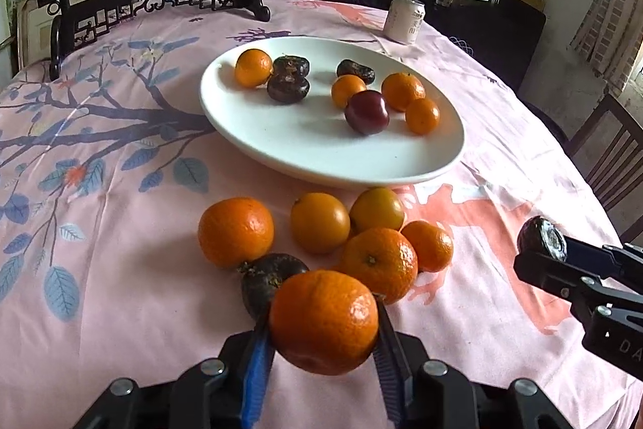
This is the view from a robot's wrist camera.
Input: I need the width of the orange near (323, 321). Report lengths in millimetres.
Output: 37 millimetres
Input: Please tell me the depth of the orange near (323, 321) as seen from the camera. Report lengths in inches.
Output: 3.7 inches
